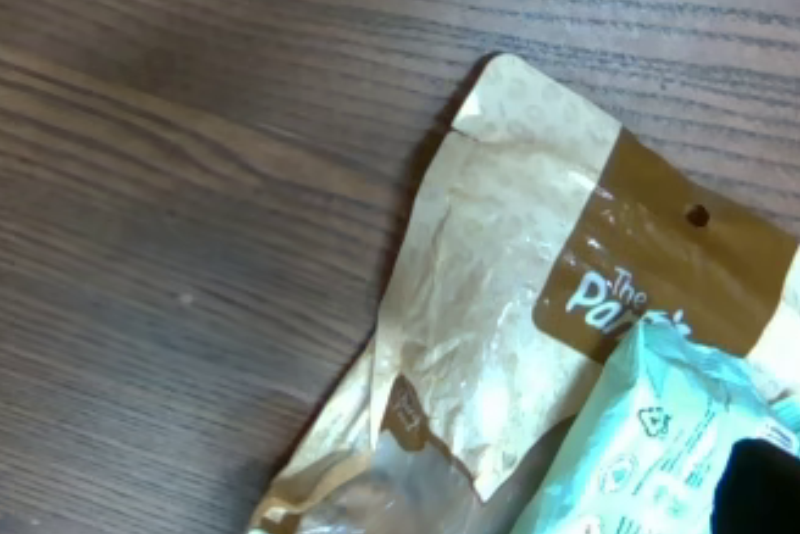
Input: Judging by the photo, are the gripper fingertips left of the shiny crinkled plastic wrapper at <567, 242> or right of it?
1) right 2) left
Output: 2)
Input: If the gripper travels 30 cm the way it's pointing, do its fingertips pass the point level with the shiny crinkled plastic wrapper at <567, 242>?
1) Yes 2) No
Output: 1)
